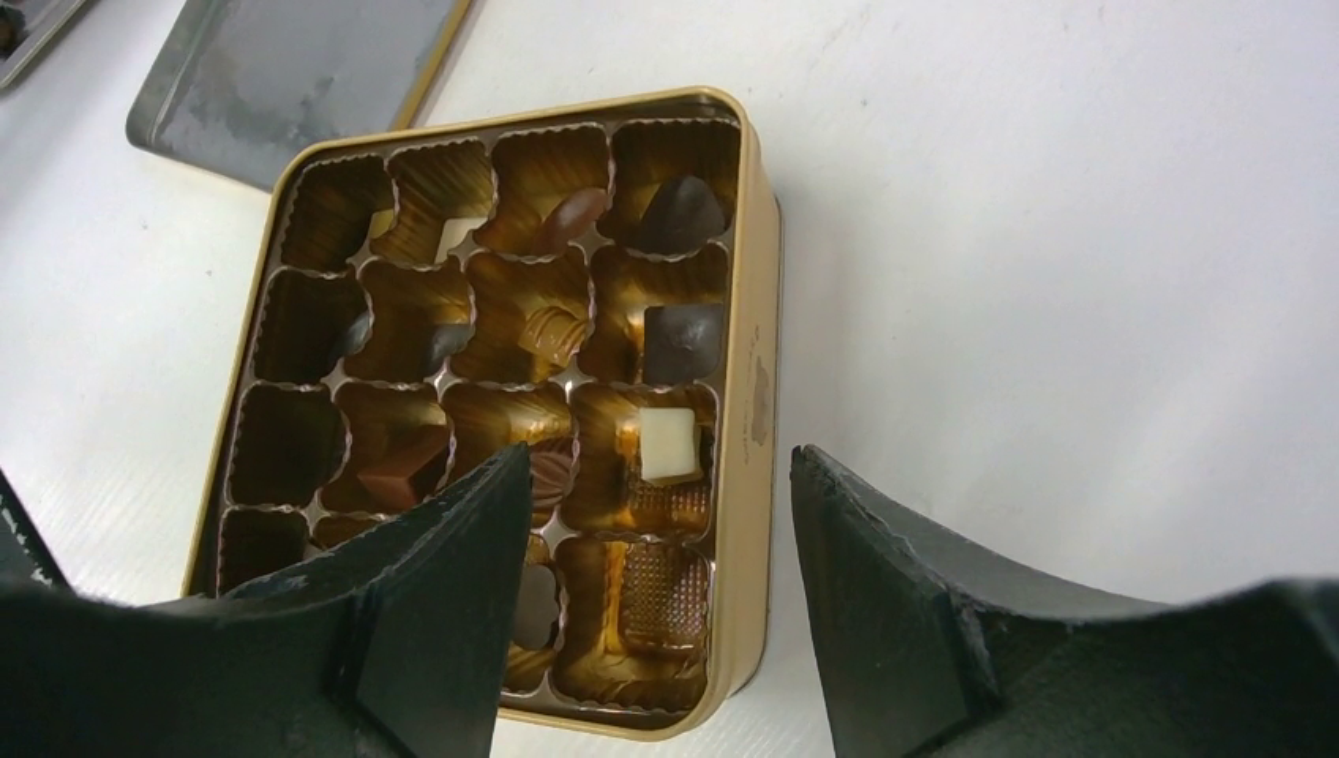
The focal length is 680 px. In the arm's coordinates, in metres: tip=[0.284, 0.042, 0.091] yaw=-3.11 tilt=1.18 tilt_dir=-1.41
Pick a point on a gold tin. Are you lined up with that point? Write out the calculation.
Gold tin: at (471, 351)
Where the gripper would land, going straight down: (719, 488)
Error right in the picture: about -0.073 m
Error up in the picture: about 0.042 m
Picture right, in the arm's axes = (cos(yaw), sin(yaw)) = (cos(-3.11), sin(-3.11)) = (-1.000, -0.032)
Picture up, in the arm's axes = (-sin(yaw), cos(yaw)) = (0.032, -1.000)
Move = error right * picture right + error up * picture up = -0.073 * (-1.000, -0.032) + 0.042 * (0.032, -1.000) = (0.074, -0.040) m
New position = tip + move = (0.284, 0.042) + (0.074, -0.040) = (0.358, 0.002) m
Distance to move = sqrt(0.074^2 + (-0.040)^2) = 0.084 m
Lined up (within 0.02 m)? 0.084 >= 0.02, so no
